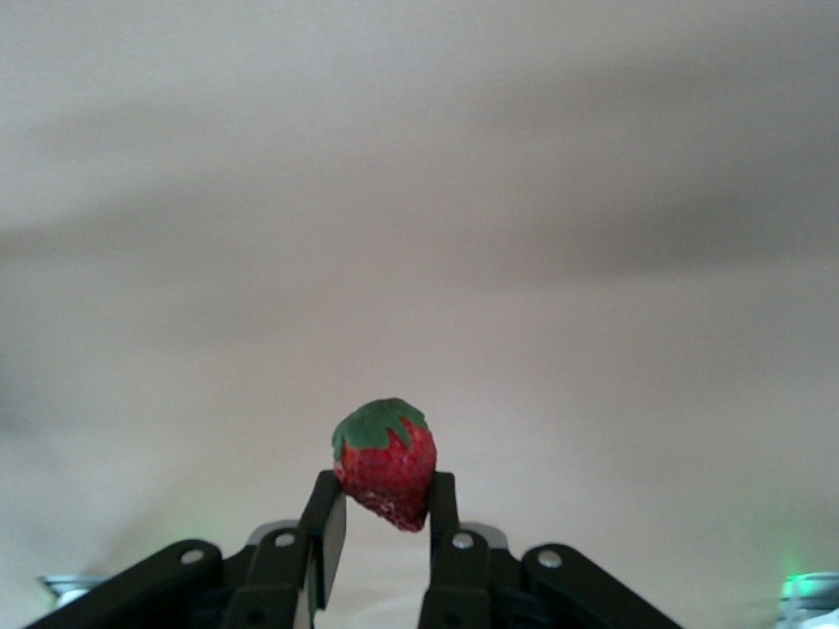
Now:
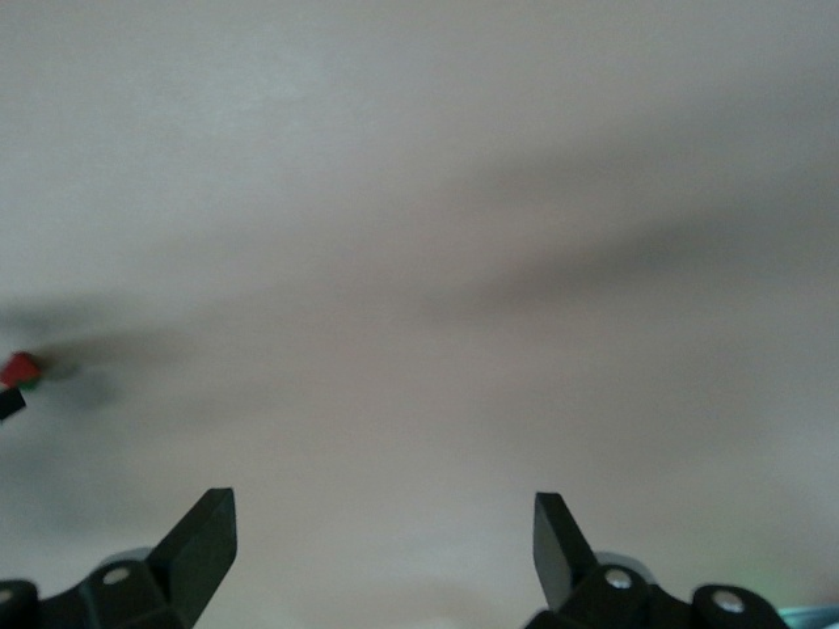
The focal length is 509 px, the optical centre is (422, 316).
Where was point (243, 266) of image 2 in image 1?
[274, 165]
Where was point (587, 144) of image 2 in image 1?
[708, 39]
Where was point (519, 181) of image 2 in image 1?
[614, 83]
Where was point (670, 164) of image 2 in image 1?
[810, 71]
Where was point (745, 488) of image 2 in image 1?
[803, 453]
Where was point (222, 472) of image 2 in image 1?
[243, 388]
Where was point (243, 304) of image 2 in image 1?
[272, 210]
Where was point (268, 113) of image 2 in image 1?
out of view
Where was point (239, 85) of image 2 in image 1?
out of view
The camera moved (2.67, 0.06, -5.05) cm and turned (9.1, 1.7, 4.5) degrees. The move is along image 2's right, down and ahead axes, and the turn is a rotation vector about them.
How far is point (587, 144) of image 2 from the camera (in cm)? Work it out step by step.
In image 1: (708, 39)
Lens distortion: small
With the camera's turn undone = (708, 39) rotated by (-9.1, -1.7, -4.5) degrees = (652, 121)
Shift in x = 652 − 587 = 65 px
Pixels from centre = 652 − 422 = 230 px
Depth = (focal length × move right − pixels from centre × move ahead) ÷ shift = (509 × 2.67 − 230 × (-5.05)) ÷ 65 = (1359.03 − (-1161.5)) ÷ 65 = 2520.53 ÷ 65 = 38.8 cm
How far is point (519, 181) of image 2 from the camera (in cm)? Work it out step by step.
In image 1: (614, 83)
Lens distortion: small
With the camera's turn undone = (614, 83) rotated by (-9.1, -1.7, -4.5) degrees = (572, 164)
Shift in x = 572 − 519 = 53 px
Pixels from centre = 572 − 422 = 150 px
Depth = (focal length × move right − pixels from centre × move ahead) ÷ shift = (509 × 2.67 − 150 × (-5.05)) ÷ 53 = (1359.03 − (-757.5)) ÷ 53 = 2116.53 ÷ 53 = 39.9 cm
